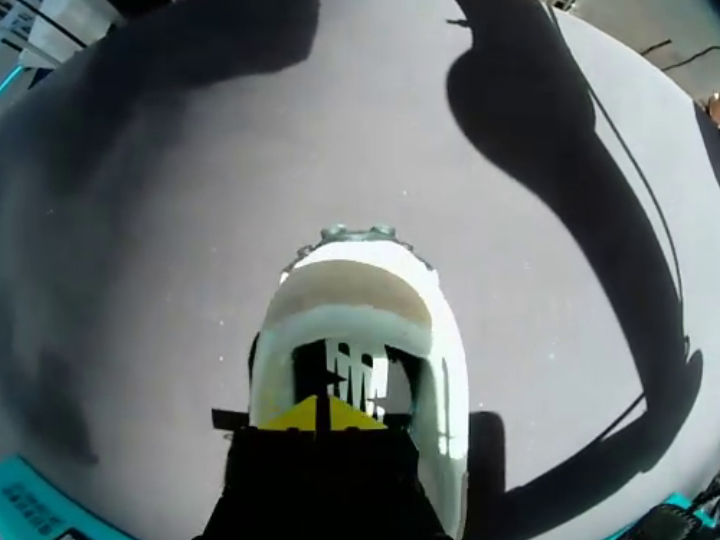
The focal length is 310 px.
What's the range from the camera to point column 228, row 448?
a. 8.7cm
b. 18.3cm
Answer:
b. 18.3cm
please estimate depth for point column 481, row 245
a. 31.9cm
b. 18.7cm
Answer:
b. 18.7cm
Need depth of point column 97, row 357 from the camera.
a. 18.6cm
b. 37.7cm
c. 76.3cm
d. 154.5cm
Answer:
a. 18.6cm
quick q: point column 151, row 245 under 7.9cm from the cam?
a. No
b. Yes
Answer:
a. No
